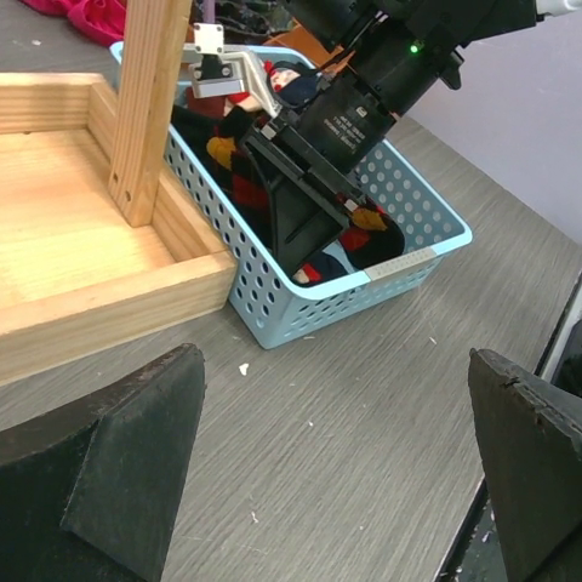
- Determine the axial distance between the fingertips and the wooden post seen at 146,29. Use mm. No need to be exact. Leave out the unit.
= 249
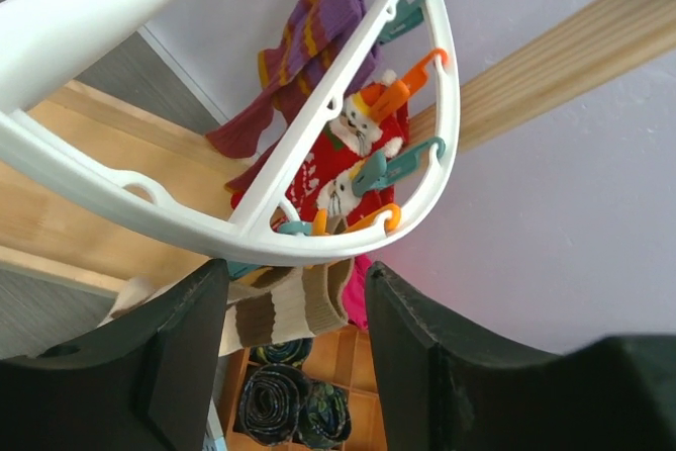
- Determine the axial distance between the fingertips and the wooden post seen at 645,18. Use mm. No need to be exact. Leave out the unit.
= 127
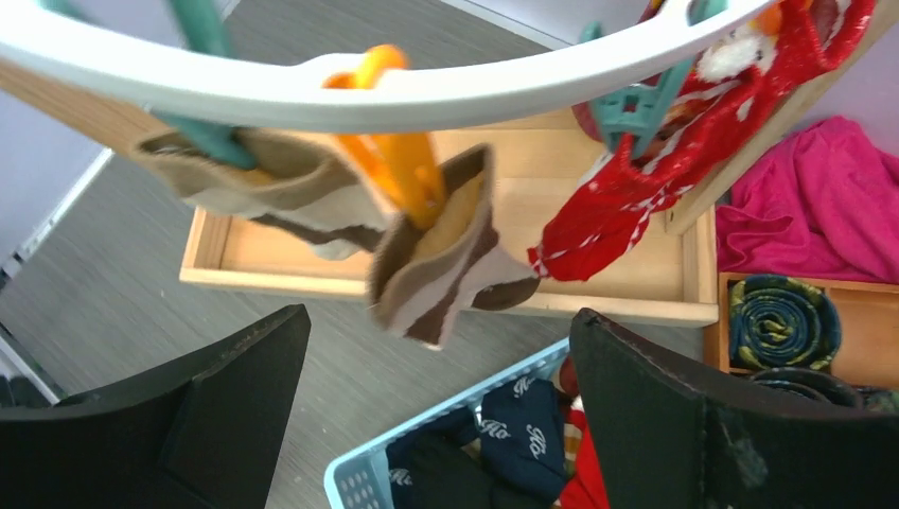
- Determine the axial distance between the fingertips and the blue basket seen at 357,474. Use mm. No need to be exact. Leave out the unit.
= 44
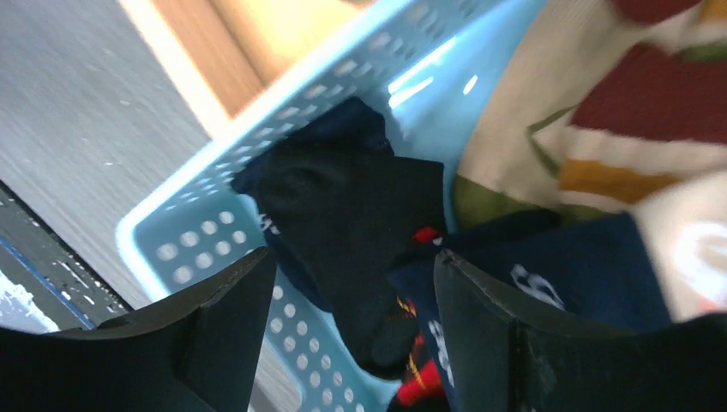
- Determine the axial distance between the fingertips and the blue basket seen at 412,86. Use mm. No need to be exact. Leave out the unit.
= 89
